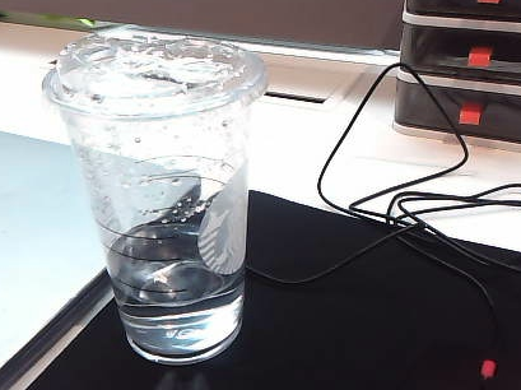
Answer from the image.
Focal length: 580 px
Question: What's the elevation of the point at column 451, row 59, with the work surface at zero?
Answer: Measured up from the work surface, the point at column 451, row 59 is at 7.1 cm.

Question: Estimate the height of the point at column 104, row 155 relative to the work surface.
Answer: Relative to the work surface, the height of the point at column 104, row 155 is 12.6 cm.

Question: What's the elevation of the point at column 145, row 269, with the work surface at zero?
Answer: Relative to the work surface, the height of the point at column 145, row 269 is 6.6 cm.

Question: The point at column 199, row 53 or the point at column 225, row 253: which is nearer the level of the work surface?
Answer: The one that's lower is the point at column 225, row 253.

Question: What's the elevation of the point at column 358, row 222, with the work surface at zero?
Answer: Measured up from the work surface, the point at column 358, row 222 is at 0.0 cm.

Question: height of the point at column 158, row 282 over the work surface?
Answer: The point at column 158, row 282 is 5.9 cm above the work surface.

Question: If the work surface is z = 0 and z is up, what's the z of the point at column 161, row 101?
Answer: The point at column 161, row 101 is 14.8 cm above the work surface.

